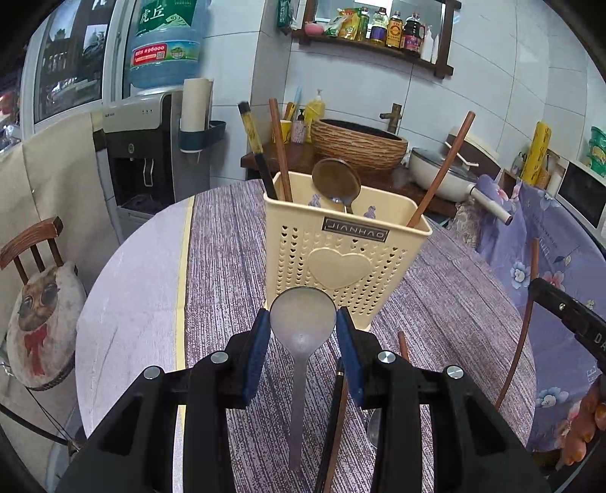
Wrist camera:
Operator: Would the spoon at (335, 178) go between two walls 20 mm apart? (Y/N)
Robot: N.
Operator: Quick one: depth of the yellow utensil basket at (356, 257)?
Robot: The yellow utensil basket at (356, 257) sits about 19.3 cm away.
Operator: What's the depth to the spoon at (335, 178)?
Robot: Maybe 20.5 cm.
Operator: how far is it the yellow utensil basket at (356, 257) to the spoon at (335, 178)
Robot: About 7.5 cm, straight-line.
